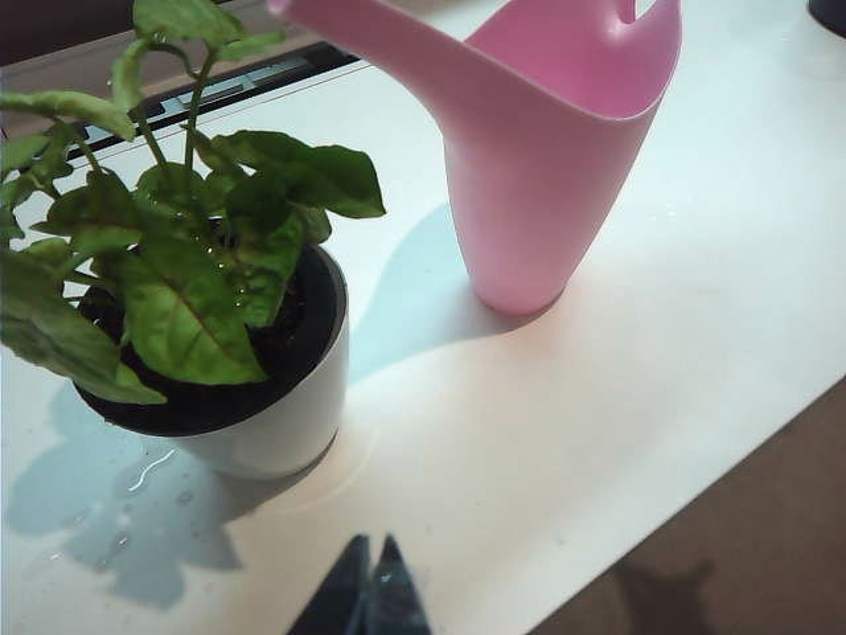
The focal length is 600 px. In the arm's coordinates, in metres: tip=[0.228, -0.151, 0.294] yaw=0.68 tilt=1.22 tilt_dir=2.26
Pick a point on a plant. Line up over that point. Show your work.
Plant: pixel (192, 252)
Spot straight below the gripper: below the image
Offset right in the image ≈ -0.081 m
Offset up in the image ≈ 0.124 m
Image right, in the arm's axes = (cos(yaw), sin(yaw)) = (cos(0.68), sin(0.68)) = (0.778, 0.629)
Image up, in the arm's axes = (-sin(yaw), cos(yaw)) = (-0.629, 0.778)
Move = offset right × image right + offset up × image up = -0.081 × (0.778, 0.629) + 0.124 × (-0.629, 0.778) = (-0.141, 0.046) m
Target = tip + move = (0.228, -0.151) + (-0.141, 0.046) = (0.087, -0.105) m
Distance to move = √((-0.141)² + 0.046²) = 0.148 m
Lined up before moving (within 0.02 m)? 0.148 ≥ 0.02, so no
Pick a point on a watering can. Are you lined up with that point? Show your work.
Watering can: pixel (542, 105)
Spot straight below the gripper: below the image
Offset right in the image ≈ 0.053 m
Offset up in the image ≈ 0.217 m
Image right, in the arm's axes = (cos(yaw), sin(yaw)) = (cos(0.68), sin(0.68)) = (0.778, 0.629)
Image up, in the arm's axes = (-sin(yaw), cos(yaw)) = (-0.629, 0.778)
Move = offset right × image right + offset up × image up = 0.053 × (0.778, 0.629) + 0.217 × (-0.629, 0.778) = (-0.095, 0.202) m
Target = tip + move = (0.228, -0.151) + (-0.095, 0.202) = (0.133, 0.051) m
Distance to move = √((-0.095)² + 0.202²) = 0.223 m
Lined up (within 0.02 m)? 0.223 ≥ 0.02, so no
